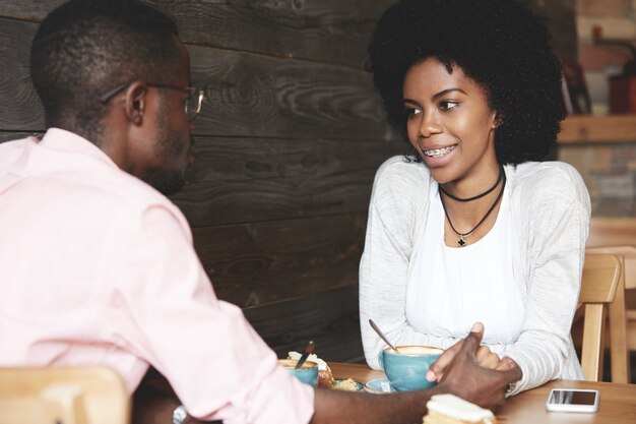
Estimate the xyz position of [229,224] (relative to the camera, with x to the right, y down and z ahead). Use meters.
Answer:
(-0.25, 0.03, 2.35)

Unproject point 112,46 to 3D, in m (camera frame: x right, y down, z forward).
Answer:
(-0.28, -0.22, 1.13)

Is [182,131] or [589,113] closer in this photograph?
[182,131]

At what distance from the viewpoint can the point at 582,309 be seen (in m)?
2.33

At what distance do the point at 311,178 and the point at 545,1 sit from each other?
7.49 feet

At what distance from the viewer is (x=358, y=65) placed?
2961 millimetres

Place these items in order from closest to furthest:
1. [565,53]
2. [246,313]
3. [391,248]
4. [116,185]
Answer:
[116,185]
[391,248]
[246,313]
[565,53]

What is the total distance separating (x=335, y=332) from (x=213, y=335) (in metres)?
1.95

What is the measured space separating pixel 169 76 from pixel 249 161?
1231 millimetres

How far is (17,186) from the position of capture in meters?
1.09

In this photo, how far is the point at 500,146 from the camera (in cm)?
205

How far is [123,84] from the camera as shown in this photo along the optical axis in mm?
1137

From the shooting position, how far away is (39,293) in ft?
3.26

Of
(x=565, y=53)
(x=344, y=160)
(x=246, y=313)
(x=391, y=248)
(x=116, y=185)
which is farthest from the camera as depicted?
(x=565, y=53)

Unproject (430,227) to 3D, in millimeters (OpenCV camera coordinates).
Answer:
(267, 36, 2006)

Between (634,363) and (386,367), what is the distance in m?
3.28

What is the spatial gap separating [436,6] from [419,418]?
1.17 metres

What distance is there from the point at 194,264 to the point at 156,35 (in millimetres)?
364

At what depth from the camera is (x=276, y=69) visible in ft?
8.32

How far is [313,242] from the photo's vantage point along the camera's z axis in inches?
108

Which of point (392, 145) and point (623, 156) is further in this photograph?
point (623, 156)

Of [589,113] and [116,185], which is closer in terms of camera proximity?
[116,185]

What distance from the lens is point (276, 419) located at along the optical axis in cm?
102
